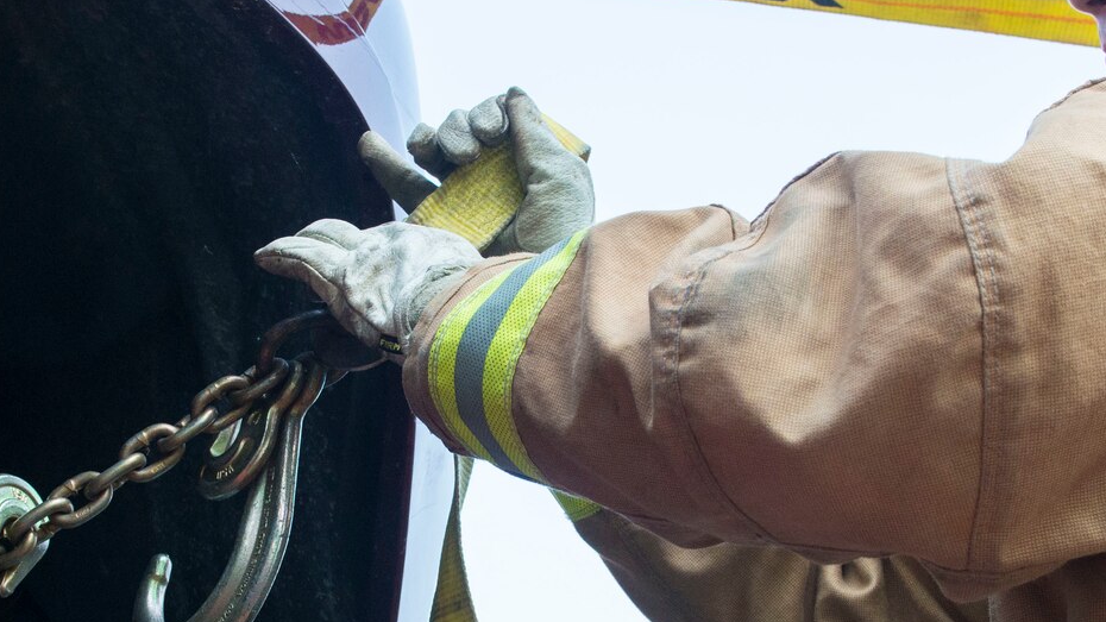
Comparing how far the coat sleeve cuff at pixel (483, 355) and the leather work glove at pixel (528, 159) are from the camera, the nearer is the coat sleeve cuff.
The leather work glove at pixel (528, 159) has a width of 0.1 meters.
